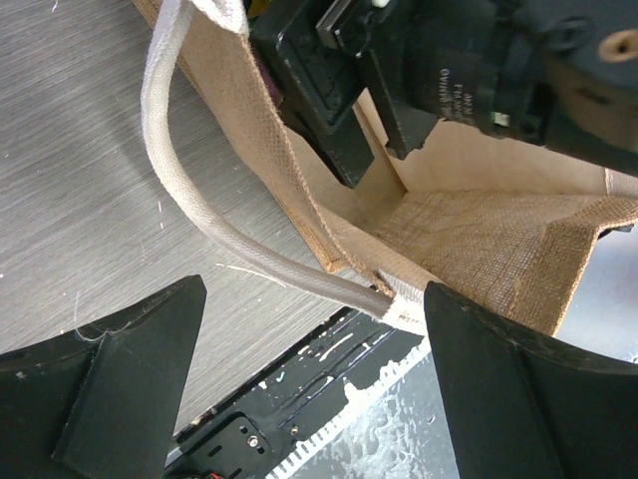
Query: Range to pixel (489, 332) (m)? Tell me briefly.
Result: The depth is 0.094m.
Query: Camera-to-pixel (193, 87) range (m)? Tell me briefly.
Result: Roughly 0.342m from the viewpoint.
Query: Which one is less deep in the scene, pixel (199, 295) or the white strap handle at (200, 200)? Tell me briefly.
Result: pixel (199, 295)
